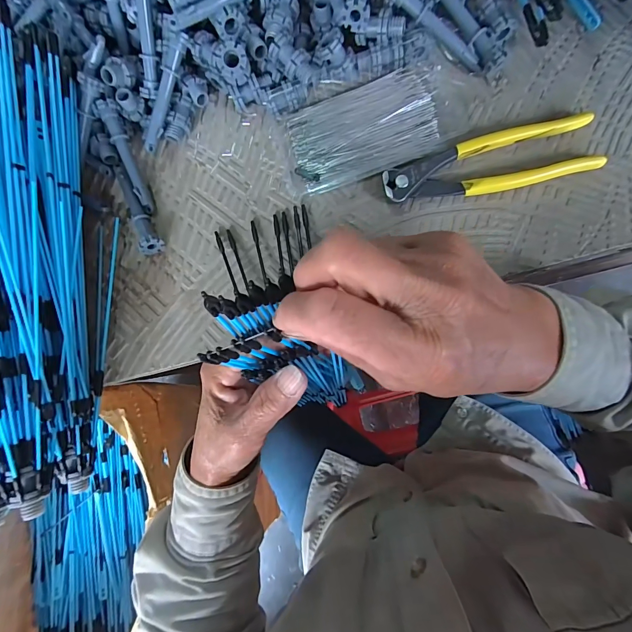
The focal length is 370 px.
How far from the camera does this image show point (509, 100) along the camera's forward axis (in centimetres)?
30.7

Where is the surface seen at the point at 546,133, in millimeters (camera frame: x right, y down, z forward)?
(183, -146, 292)

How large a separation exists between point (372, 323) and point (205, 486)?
179 mm

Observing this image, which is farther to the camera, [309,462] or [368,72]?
[309,462]

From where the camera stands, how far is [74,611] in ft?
1.633

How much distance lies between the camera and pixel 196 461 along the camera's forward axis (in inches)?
9.49

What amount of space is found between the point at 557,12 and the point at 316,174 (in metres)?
0.208

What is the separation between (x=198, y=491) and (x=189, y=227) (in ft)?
0.728

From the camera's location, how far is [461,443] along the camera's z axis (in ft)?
1.486

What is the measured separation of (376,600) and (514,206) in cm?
29.7

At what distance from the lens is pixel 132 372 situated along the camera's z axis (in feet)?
1.085

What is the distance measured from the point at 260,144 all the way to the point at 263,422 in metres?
0.253

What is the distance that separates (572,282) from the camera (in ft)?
3.125

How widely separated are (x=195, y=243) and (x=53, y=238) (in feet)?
0.363

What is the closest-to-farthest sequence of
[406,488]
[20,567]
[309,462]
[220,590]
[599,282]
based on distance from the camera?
[220,590]
[406,488]
[309,462]
[20,567]
[599,282]

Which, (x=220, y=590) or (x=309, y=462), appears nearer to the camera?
(x=220, y=590)

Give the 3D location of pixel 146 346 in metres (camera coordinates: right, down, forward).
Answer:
(-0.152, 0.027, 0.332)

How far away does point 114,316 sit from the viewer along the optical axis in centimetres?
33.7

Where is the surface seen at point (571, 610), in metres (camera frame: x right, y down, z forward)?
(0.119, 0.137, 0.169)

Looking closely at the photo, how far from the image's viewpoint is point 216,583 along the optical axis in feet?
0.846

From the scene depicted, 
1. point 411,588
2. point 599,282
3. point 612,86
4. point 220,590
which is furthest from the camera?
point 599,282

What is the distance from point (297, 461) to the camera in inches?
20.37
